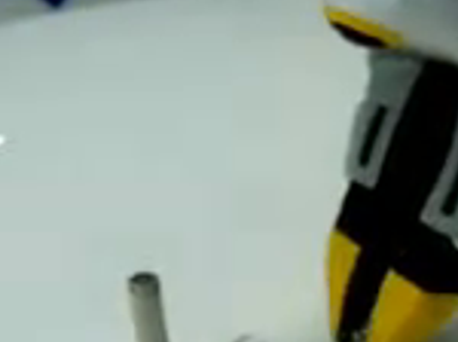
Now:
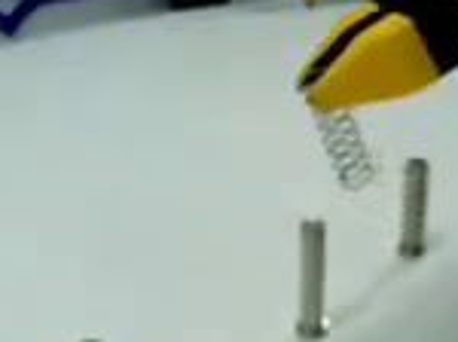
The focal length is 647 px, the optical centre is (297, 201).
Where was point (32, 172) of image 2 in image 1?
[80, 131]
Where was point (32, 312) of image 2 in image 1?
[74, 262]
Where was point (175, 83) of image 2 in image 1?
[223, 53]
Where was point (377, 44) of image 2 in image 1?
moved
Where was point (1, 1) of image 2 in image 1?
out of view
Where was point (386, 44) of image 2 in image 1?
moved
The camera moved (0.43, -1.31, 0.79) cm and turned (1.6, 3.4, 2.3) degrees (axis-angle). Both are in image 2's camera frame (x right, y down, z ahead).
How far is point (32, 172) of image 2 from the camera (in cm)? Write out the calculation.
Match in image 1: (80, 131)
Lens distortion: too large to triangulate
Depth by eye ≈ 50.9 cm
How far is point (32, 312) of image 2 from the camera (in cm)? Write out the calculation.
Match in image 1: (74, 262)
Lens distortion: too large to triangulate
Depth by eye ≈ 32.4 cm
